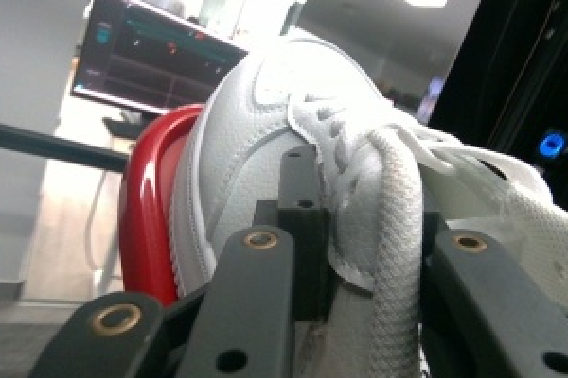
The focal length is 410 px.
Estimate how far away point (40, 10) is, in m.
1.188
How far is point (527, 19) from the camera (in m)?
1.376
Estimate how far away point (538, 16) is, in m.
1.367
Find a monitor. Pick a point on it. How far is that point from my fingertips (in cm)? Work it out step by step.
Where the fingertips would meet: at (332, 173), depth: about 10.8 cm
Monitor: at (150, 59), depth: about 140.6 cm
Ahead = object depth - fingertip depth = 140.6 - 10.8 = 129.8 cm
Right of the fingertips: about -56.7 cm
Down from the fingertips: about -44.9 cm
Distance = sqrt(ahead^2 + right^2 + down^2) = sqrt(129.8^2 + (-56.7)^2 + (-44.9)^2) = 148.6 cm
